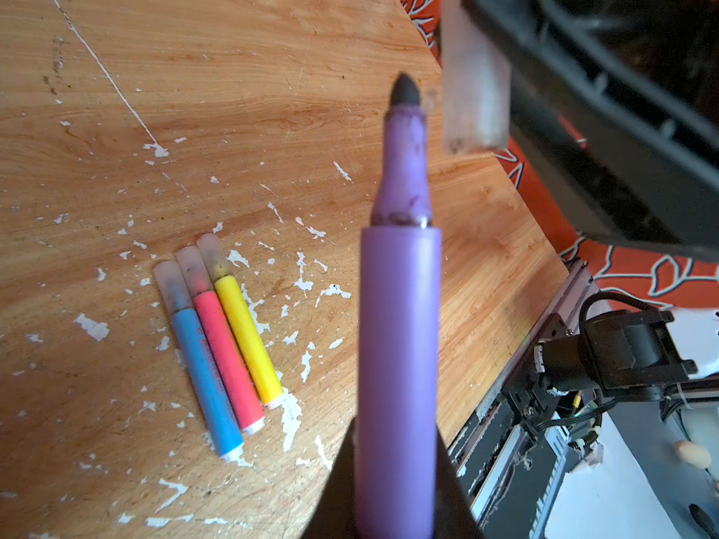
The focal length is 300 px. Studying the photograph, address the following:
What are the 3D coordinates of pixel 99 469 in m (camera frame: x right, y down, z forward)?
(-0.144, 0.104, 0.188)

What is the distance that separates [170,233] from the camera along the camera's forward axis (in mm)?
248

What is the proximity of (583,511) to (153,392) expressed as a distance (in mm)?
462

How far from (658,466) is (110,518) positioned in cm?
69.2

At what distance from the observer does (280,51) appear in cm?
38.1

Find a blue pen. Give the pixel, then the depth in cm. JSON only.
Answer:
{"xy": [207, 373], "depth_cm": 21.5}

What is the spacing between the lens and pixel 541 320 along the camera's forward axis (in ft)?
1.464

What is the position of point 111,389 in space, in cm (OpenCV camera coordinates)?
(-15.0, 6.8, 20.1)

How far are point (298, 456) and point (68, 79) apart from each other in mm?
326

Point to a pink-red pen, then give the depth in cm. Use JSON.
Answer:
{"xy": [227, 355], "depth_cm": 22.4}

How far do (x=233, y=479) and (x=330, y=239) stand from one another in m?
0.197

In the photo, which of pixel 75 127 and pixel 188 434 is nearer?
pixel 188 434

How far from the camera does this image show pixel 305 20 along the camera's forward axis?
1.405 feet

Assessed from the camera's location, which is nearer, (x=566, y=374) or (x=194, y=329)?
(x=194, y=329)

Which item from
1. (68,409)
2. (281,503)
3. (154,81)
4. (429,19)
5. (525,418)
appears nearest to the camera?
(68,409)

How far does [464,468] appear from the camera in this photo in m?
0.296

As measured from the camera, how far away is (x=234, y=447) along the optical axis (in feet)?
0.681

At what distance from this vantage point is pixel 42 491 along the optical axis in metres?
0.176

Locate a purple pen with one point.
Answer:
(399, 350)

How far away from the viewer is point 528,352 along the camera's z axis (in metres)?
0.398
